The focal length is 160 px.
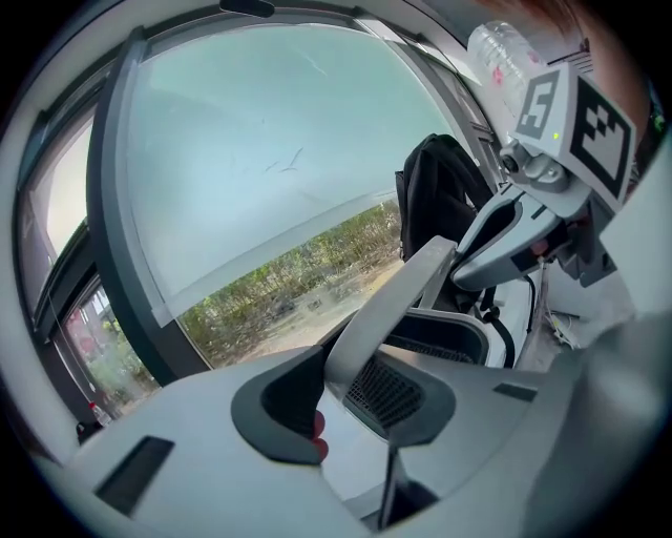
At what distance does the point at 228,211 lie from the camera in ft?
1.117

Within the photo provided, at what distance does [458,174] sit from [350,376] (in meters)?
0.402

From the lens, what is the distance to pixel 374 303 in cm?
9.3

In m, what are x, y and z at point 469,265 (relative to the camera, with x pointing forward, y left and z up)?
(0.113, -0.114, 0.001)

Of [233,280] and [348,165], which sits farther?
[348,165]

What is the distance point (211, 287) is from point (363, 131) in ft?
2.240

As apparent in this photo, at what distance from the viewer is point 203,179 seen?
0.308m

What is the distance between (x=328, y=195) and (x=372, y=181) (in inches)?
6.63

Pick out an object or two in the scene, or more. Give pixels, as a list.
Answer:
- white rim bar [399,294]
- mesh [382,390]

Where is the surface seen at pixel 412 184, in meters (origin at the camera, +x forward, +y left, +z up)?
(0.319, -0.170, 0.187)

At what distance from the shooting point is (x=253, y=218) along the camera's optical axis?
36.4 cm

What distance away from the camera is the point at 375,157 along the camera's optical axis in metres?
0.482

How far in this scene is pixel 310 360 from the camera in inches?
3.05

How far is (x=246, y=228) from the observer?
0.359m

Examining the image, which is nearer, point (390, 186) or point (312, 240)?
point (312, 240)

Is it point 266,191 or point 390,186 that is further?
point 390,186

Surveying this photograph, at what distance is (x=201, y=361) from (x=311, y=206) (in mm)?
526

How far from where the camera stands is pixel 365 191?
0.471 meters
